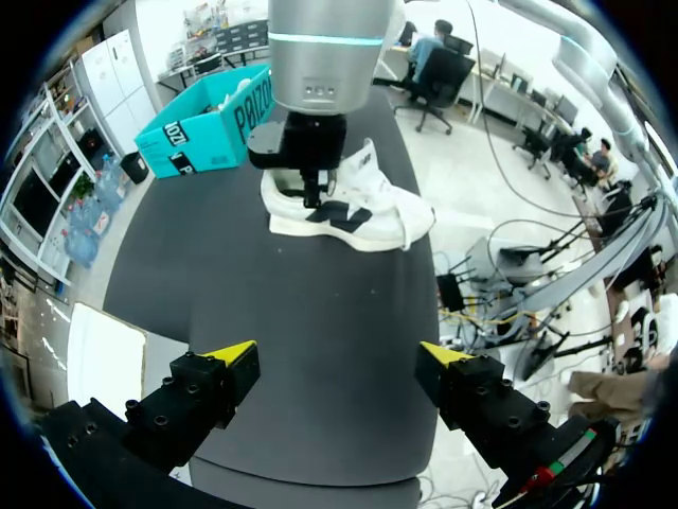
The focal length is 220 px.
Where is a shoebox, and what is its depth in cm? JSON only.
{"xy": [194, 137], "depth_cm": 35.3}
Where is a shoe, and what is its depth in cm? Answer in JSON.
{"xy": [368, 212], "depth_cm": 32.7}
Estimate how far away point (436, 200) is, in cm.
146.1
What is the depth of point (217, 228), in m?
0.38
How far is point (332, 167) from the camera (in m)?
0.24
